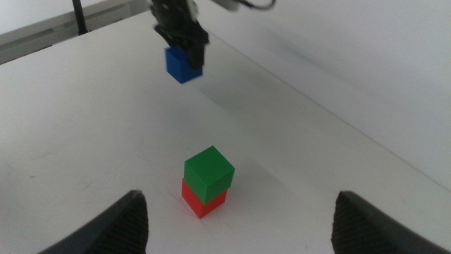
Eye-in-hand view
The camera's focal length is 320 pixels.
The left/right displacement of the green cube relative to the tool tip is 0.028 m to the left.
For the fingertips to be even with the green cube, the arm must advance 0.280 m.
